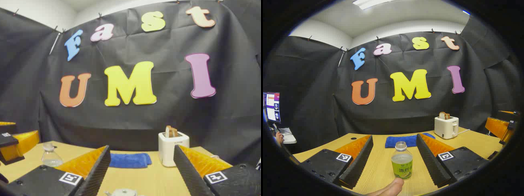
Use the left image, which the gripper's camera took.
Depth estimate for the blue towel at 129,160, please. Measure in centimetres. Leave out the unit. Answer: 60.0
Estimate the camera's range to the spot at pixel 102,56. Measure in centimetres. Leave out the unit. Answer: 95.6
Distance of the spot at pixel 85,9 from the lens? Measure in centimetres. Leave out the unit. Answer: 193.2
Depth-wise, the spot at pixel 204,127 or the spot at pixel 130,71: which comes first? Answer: spot at pixel 204,127
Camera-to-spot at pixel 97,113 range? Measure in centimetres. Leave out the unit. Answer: 86.2
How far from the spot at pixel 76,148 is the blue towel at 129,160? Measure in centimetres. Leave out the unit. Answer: 43.8
